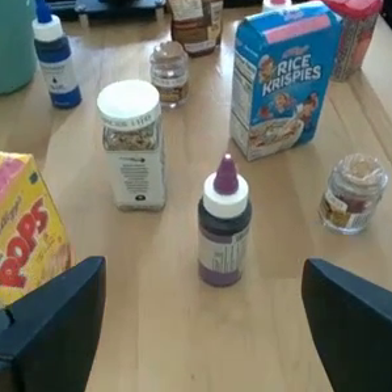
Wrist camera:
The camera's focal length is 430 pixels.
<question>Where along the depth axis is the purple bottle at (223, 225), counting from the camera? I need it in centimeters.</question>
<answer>26.8 centimeters, roughly.</answer>
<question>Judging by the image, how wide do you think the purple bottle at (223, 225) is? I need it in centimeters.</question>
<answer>Approximately 3.3 centimeters.</answer>
